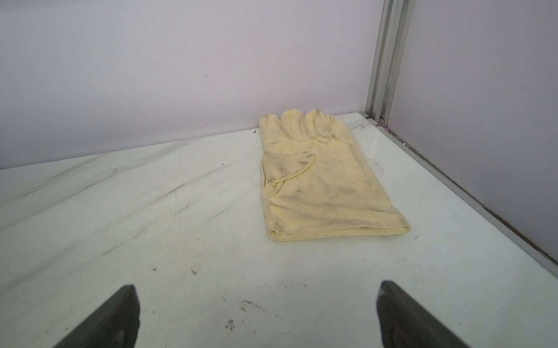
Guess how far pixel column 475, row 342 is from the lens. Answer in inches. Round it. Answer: 7
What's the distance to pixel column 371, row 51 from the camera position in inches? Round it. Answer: 17
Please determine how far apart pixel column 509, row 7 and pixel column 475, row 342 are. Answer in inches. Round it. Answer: 12
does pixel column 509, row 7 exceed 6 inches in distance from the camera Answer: yes
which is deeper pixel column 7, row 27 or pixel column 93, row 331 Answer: pixel column 7, row 27
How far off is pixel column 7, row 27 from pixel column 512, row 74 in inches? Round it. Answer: 23
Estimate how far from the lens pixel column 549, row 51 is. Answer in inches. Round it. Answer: 10
